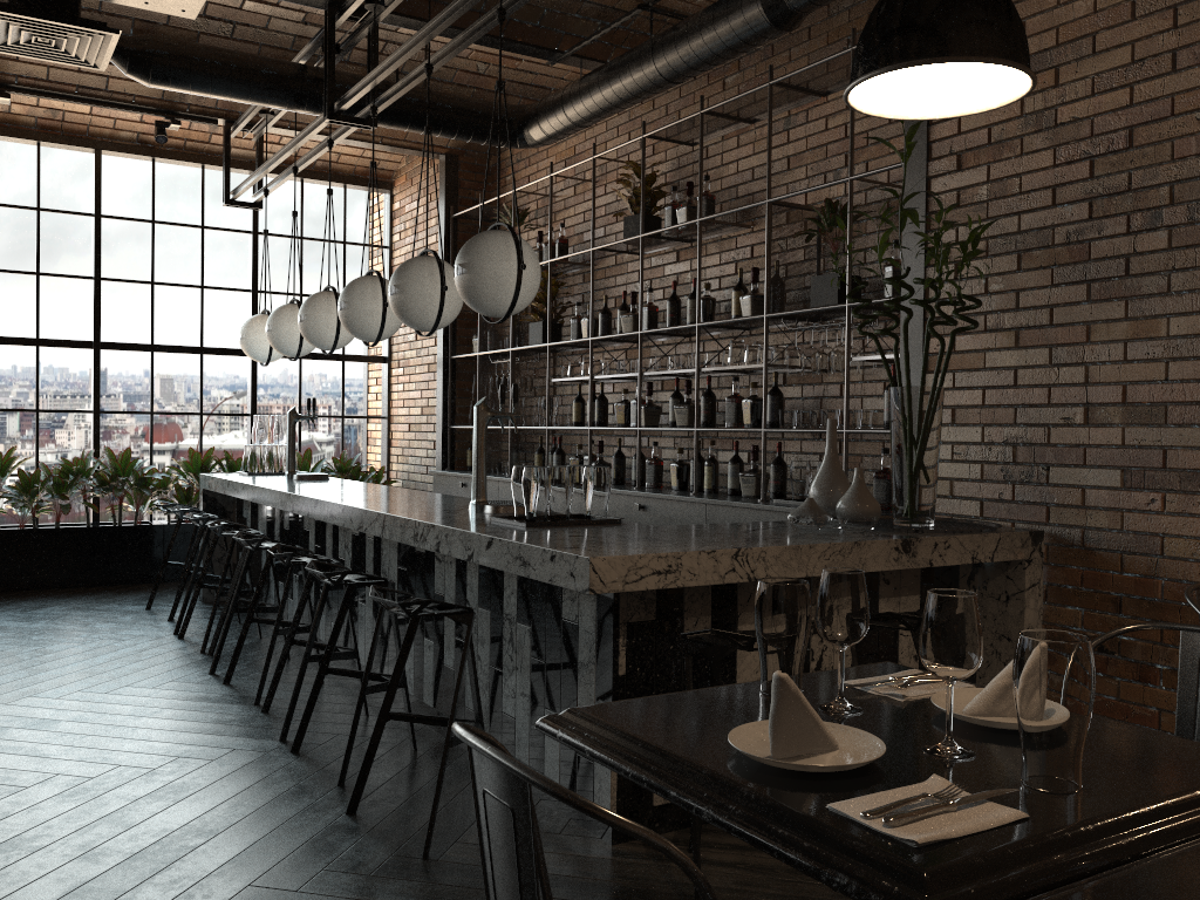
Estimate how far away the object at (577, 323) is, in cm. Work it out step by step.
Endpoints: (576, 302), (576, 339)
Actual span ≈ 25.6 cm
Span in the image = 339 − 302 = 37 px
Focal length ≈ 1040 px
Distance = focal length × actual span / span in the image = 1040 × 25.6 / 37 = 719.6 cm
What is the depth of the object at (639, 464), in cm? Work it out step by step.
Endpoints: (639, 444), (638, 490)
Actual span ≈ 28.0 cm
Span in the image = √((639 − 638)² + (490 − 444)²) = 46 px
Distance = focal length × actual span / span in the image = 1040 × 28.0 / 46 = 633.0 cm
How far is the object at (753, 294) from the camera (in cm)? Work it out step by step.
Endpoints: (753, 267), (759, 315)
Actual span ≈ 25.8 cm
Span in the image = √((759 − 753)² + (315 − 267)²) = 48 px
Distance = focal length × actual span / span in the image = 1040 × 25.8 / 48 = 559.0 cm
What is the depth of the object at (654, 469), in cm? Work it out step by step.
Endpoints: (656, 442), (652, 490)
Actual span ≈ 29.1 cm
Span in the image = √((656 − 652)² + (490 − 442)²) = 48 px
Distance = focal length × actual span / span in the image = 1040 × 29.1 / 48 = 630.5 cm
